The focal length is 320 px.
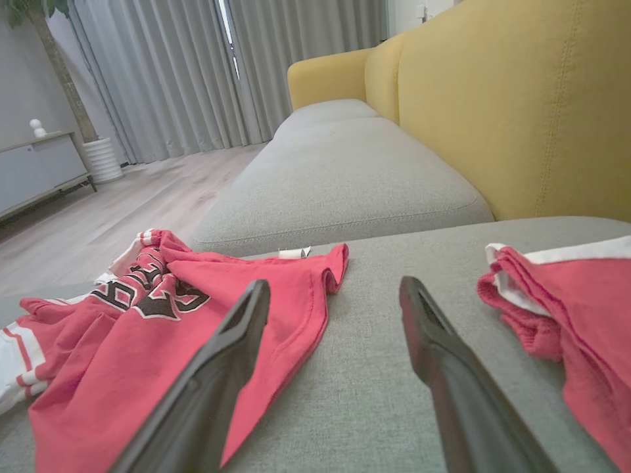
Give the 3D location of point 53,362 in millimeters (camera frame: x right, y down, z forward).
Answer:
(-189, 91, 230)

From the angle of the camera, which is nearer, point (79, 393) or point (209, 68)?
point (79, 393)

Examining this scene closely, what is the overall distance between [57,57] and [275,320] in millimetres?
3558

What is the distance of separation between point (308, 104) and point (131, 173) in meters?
1.925

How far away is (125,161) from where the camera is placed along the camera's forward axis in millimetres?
3770

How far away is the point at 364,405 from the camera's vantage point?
17.8 centimetres

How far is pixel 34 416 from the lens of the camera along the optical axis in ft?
0.586

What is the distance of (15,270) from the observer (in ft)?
4.998

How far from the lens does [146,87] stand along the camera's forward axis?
3.452m

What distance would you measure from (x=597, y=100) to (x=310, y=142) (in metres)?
0.732

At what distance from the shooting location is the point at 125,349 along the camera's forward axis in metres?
0.220

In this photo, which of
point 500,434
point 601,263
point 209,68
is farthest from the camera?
point 209,68

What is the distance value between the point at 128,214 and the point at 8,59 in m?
1.758

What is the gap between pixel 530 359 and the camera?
18.8 cm

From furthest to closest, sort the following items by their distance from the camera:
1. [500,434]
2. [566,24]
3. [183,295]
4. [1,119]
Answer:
[1,119] > [566,24] > [183,295] > [500,434]

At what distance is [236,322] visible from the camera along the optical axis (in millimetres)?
89

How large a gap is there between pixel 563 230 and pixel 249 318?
39.2cm

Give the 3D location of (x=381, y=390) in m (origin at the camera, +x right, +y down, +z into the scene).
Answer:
(0.039, 0.092, 0.185)

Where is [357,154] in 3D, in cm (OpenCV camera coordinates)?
(10.4, -20.0, 80.7)

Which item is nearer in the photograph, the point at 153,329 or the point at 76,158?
the point at 153,329

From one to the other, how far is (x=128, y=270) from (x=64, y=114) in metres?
3.504

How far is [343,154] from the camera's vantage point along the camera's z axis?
2.709 feet

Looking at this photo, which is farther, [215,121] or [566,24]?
[215,121]
